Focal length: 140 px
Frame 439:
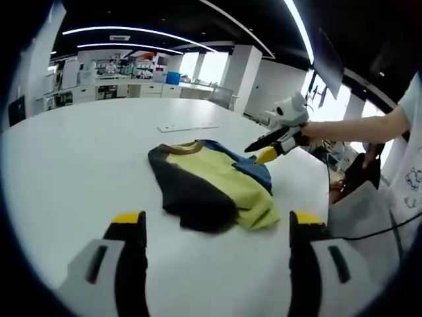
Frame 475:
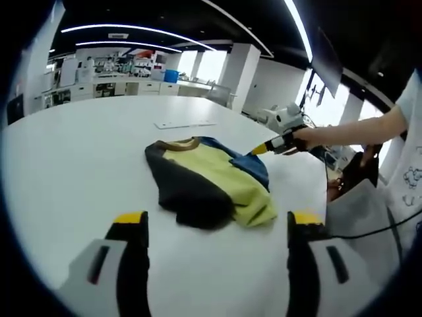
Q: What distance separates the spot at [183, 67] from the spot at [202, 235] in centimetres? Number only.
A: 725.7
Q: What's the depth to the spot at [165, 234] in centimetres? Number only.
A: 16.9
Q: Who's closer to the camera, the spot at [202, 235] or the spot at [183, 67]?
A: spot at [202, 235]
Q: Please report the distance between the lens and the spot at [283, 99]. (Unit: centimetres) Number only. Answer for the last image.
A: 421.3
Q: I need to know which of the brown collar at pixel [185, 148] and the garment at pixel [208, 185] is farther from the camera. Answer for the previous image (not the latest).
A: brown collar
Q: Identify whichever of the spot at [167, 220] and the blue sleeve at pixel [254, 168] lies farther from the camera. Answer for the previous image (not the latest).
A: blue sleeve at pixel [254, 168]
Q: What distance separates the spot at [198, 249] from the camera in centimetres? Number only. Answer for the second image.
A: 16.3
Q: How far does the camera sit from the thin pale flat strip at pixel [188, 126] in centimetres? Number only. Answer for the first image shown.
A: 54.8
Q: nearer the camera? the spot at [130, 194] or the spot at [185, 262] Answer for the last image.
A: spot at [185, 262]
